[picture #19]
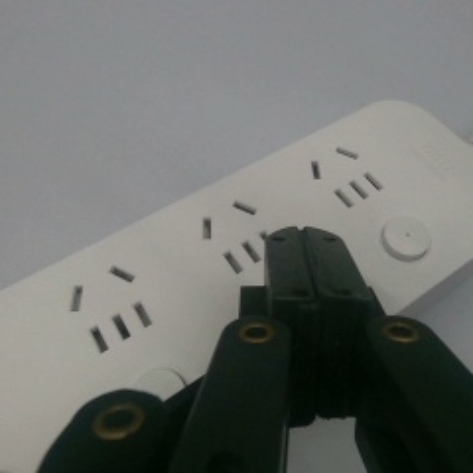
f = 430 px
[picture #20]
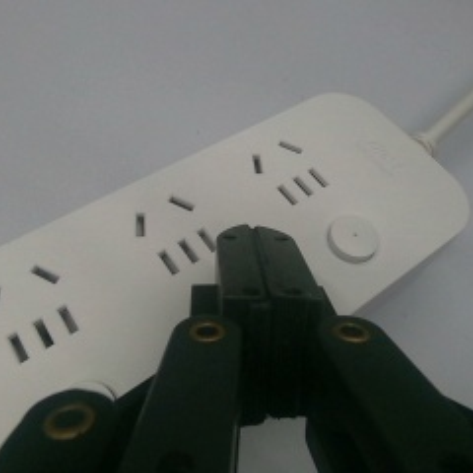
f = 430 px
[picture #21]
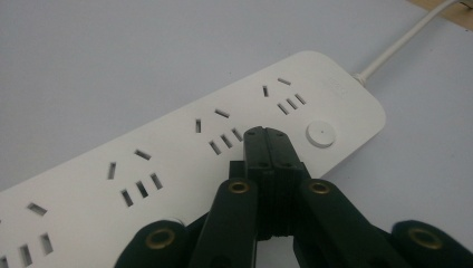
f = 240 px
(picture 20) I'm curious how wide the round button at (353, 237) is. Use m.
About 0.014m
